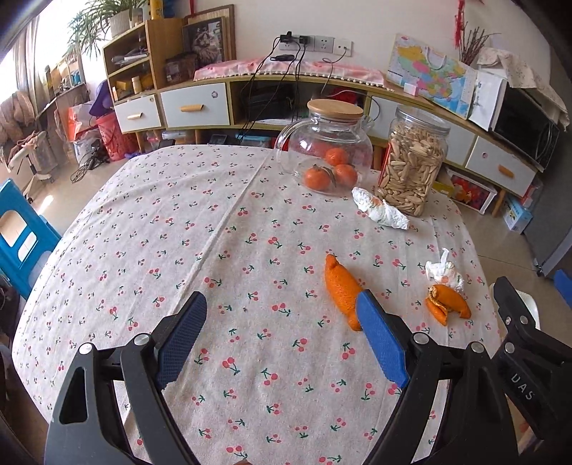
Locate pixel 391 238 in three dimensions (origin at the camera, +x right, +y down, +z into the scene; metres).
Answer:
(0.149, 0.002, 0.275)

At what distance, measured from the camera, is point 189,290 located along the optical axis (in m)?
0.220

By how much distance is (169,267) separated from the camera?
0.240 m

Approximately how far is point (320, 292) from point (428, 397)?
0.186 metres

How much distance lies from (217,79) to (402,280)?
0.931m

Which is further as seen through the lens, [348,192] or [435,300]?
[348,192]

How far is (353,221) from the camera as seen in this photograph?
294 millimetres

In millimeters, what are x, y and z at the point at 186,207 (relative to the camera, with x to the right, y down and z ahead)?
(-142, -43, 308)

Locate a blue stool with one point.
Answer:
(21, 236)

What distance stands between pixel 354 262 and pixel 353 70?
0.774 meters

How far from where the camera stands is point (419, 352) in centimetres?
6.2

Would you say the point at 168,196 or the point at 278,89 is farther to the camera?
the point at 278,89

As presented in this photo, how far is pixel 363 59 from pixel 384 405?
1.147 metres

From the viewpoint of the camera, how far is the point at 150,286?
0.222 m

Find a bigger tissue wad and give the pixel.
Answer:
[380,212]

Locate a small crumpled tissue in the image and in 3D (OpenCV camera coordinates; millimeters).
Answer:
[445, 273], at (192, 43, 204)

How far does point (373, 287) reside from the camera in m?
0.229

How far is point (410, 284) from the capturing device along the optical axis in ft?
0.748

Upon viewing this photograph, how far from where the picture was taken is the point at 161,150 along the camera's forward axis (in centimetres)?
45.2
